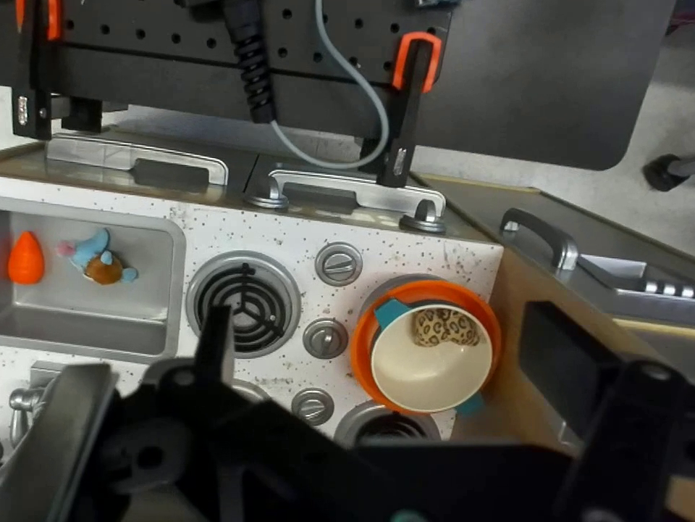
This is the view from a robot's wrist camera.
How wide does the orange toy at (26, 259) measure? Maybe 4.2 centimetres.
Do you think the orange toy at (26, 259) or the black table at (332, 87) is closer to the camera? Closer: the black table
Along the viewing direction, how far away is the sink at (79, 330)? Its depth is about 67.8 centimetres.
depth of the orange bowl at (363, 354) Somewhere near 58.1 centimetres.
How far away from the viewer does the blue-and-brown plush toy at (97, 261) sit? 65.0 centimetres, roughly.
